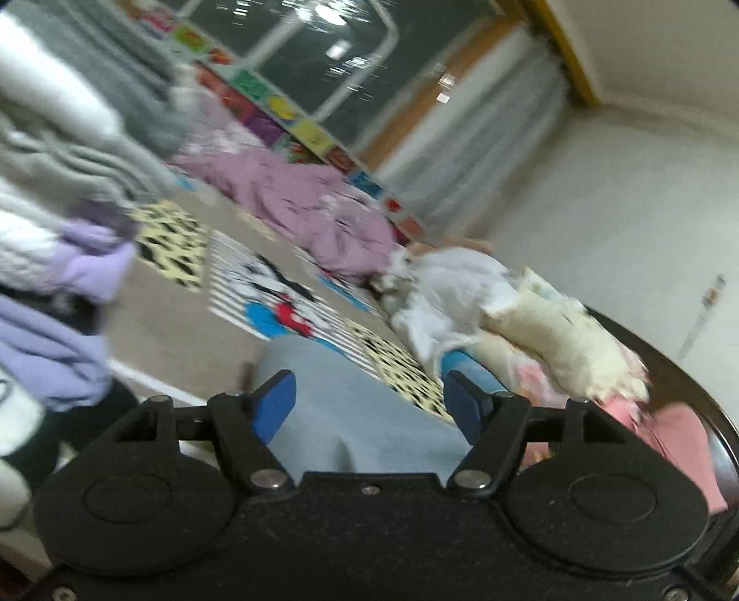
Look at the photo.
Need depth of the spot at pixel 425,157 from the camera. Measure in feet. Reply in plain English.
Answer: 5.1 feet, roughly.
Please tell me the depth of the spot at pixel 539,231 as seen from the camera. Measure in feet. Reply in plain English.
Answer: 5.3 feet, roughly.
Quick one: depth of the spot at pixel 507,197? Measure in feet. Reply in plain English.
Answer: 6.0 feet.
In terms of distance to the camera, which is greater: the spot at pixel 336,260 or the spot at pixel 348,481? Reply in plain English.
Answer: the spot at pixel 336,260
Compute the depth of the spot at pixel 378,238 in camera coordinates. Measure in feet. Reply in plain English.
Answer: 4.3 feet from the camera.
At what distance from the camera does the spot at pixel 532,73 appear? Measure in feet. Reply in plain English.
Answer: The camera is 4.9 feet from the spot at pixel 532,73.
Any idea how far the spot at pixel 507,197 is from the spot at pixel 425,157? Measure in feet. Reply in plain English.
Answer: 2.0 feet
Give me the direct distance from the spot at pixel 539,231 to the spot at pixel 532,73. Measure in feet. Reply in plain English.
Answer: My estimate is 3.1 feet.
